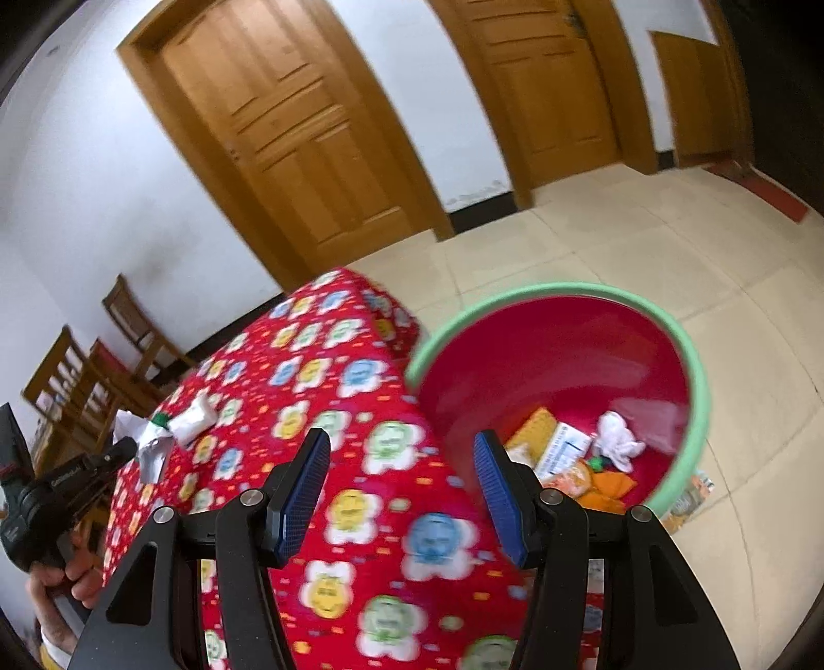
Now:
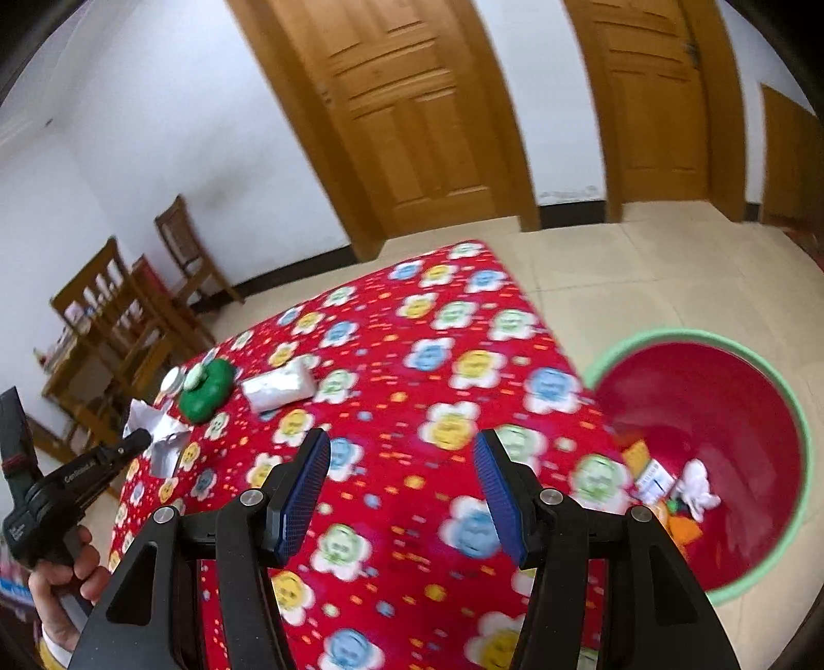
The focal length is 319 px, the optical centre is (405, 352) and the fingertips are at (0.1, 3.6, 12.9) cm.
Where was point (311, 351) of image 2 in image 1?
[216, 390]
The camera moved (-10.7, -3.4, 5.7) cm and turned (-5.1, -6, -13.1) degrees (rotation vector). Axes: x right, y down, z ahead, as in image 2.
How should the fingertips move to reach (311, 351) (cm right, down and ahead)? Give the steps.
Same point in image 1: (216, 390)
Lens distortion: too large to triangulate
Depth ≈ 32.7 cm
Right of the camera ≈ -9.9 cm
Down from the camera ≈ -0.2 cm
Offset = (right, down, depth) − fingertips = (-9.9, -0.2, 32.7) − (0.1, 3.6, 12.9) = (-10.0, -3.8, 19.8) cm
Between the fingers? no
